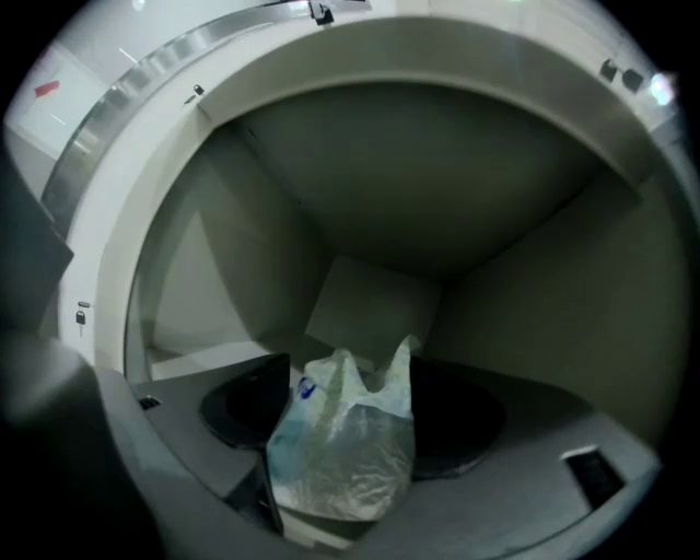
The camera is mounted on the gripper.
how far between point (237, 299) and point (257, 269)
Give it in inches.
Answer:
About 1.9 in, straight-line.
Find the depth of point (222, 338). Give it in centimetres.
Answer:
Looks like 18.9 cm.
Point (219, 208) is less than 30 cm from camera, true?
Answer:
yes
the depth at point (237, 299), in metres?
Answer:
Its depth is about 0.198 m.
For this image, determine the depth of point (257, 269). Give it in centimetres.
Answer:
The camera is 21.6 cm from point (257, 269).
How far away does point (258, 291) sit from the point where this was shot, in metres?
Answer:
It's about 0.231 m away.
